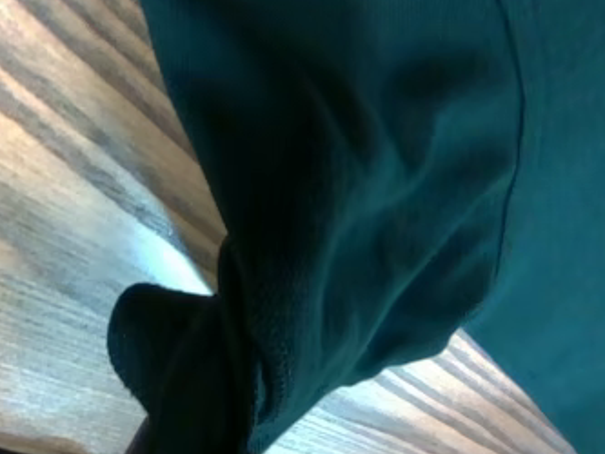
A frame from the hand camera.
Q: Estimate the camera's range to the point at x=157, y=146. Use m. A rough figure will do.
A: 0.13 metres.
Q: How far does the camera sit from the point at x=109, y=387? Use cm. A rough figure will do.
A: Looks like 20 centimetres.
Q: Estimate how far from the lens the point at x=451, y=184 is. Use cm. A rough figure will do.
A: Roughly 18 centimetres from the viewpoint.
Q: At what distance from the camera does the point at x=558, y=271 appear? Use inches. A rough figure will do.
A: Around 9 inches.
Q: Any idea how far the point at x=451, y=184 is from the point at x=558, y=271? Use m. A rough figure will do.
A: I get 0.08 metres.
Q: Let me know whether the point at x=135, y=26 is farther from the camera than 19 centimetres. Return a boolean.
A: False
